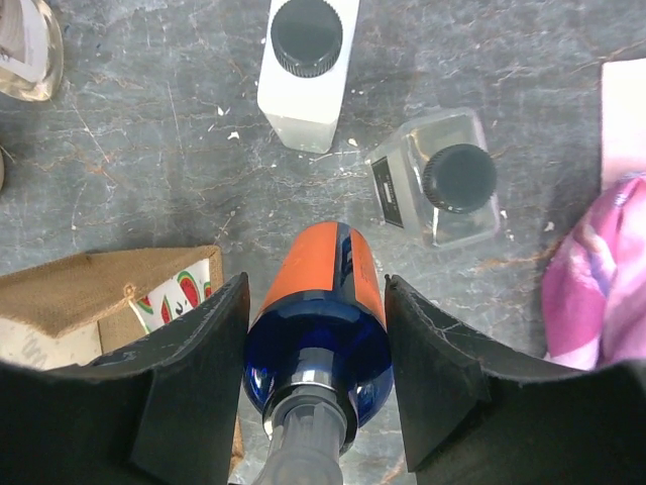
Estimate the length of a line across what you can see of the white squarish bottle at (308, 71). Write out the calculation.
Real size ~ 4.4 cm
Edge pixels: (263, 64), (345, 78)
Size in pixels = sqrt((345 - 263)**2 + (78 - 64)**2) = 83 px
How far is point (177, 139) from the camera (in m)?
0.37
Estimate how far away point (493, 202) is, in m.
0.21
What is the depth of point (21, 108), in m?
0.36
